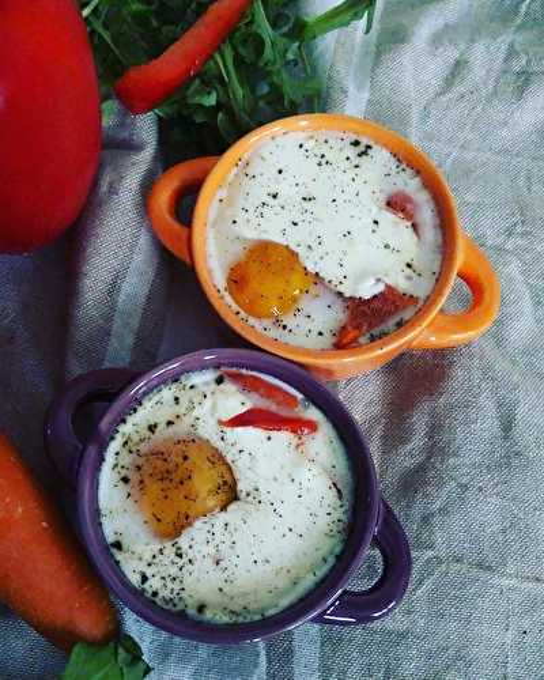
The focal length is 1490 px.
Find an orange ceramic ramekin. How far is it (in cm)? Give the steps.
Pixel: (371, 352)
Opposite edges: (157, 184), (497, 312)
Apparent span = sqrt((497 - 157)**2 + (312 - 184)**2) = 363 px
Physical span ~ 14.3 cm
Depth = focal length * physical span / apparent span = 1490 * 14.3 / 363 = 58.7 cm
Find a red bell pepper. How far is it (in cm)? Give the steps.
Pixel: (271, 422)
Opposite edges: (219, 420), (316, 426)
Apparent span = sqrt((316 - 219)**2 + (426 - 420)**2) = 97 px
Physical span ~ 3.5 cm
Depth = focal length * physical span / apparent span = 1490 * 3.5 / 97 = 53.8 cm
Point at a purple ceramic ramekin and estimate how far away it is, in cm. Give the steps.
Pixel: (308, 605)
Opposite edges: (52, 407), (405, 589)
Apparent span = sqrt((405 - 52)**2 + (589 - 407)**2) = 397 px
Physical span ~ 14.2 cm
Depth = focal length * physical span / apparent span = 1490 * 14.2 / 397 = 53.3 cm
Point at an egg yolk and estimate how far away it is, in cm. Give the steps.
Pixel: (182, 484)
Opposite edges: (143, 513), (222, 456)
Apparent span = sqrt((222 - 143)**2 + (513 - 456)**2) = 97 px
Physical span ~ 3.5 cm
Depth = focal length * physical span / apparent span = 1490 * 3.5 / 97 = 53.8 cm
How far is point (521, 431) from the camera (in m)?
0.600
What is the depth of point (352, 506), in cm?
53.7
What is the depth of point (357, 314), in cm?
57.8
